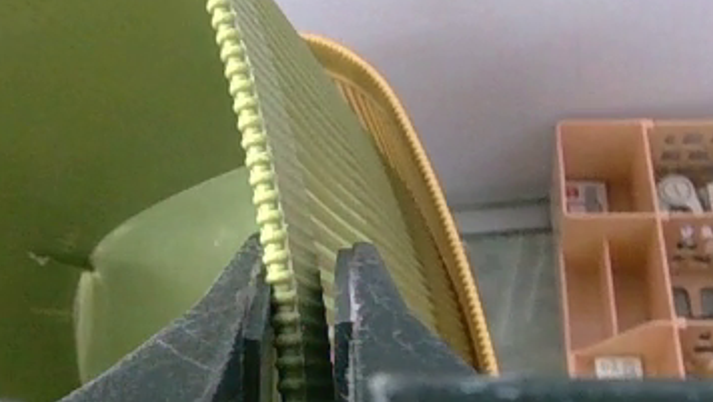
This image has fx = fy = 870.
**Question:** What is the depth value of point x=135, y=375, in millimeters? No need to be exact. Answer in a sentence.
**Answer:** Judging by eye, point x=135, y=375 is 87 mm from the camera.

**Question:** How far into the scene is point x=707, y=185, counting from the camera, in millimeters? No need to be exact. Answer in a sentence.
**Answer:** The estimated depth of point x=707, y=185 from the camera is 653 mm.

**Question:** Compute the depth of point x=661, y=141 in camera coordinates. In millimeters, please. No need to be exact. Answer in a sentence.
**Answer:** The camera is separated from point x=661, y=141 by 651 mm.

